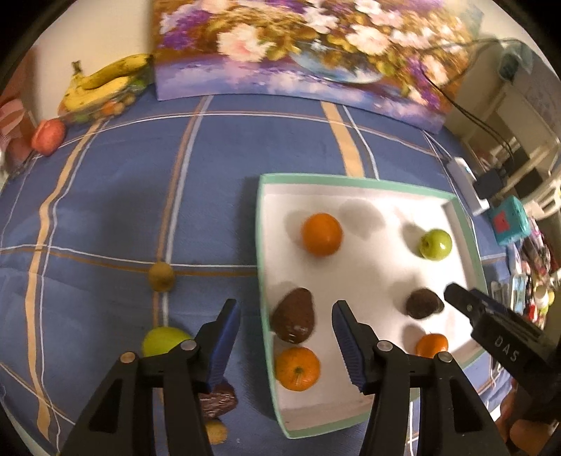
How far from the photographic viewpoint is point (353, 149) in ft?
0.859

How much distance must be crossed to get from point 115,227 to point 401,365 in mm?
262

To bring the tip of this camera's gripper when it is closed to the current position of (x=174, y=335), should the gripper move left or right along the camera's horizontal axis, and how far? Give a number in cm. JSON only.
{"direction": "left", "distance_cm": 8.0}

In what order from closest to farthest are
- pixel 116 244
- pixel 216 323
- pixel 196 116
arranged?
pixel 216 323 → pixel 116 244 → pixel 196 116

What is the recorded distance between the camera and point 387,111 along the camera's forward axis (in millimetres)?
323

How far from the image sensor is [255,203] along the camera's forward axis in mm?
214

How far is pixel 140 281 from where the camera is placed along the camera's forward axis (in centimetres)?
16.7

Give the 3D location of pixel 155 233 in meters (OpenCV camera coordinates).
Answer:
(-0.127, -0.013, 0.186)

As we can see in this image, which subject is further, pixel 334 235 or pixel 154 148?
pixel 154 148

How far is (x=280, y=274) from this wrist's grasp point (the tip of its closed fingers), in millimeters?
60

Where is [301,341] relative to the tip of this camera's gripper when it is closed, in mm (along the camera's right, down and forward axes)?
(14, 37, 21)

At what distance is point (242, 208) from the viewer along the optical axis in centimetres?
21.0

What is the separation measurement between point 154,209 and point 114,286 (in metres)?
0.089

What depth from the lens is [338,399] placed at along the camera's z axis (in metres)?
0.154

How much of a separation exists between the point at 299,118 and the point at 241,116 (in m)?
0.084

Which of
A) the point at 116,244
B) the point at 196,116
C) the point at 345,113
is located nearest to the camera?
the point at 116,244

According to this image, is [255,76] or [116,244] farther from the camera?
[255,76]

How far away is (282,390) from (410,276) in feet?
0.581

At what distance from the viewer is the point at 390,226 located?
23.0 cm

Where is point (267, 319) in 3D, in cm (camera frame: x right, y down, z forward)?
(-1.2, 5.4, 15.3)

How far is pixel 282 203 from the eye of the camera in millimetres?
216

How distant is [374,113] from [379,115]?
0.012 m

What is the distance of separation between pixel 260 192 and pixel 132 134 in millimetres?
239

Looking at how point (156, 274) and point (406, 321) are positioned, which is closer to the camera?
point (156, 274)

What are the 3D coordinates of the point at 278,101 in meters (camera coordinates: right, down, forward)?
(-0.009, -0.236, 0.292)

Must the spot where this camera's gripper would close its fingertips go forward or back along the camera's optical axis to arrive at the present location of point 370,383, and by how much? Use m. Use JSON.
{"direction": "back", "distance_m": 0.070}

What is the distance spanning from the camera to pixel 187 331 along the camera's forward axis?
160 mm
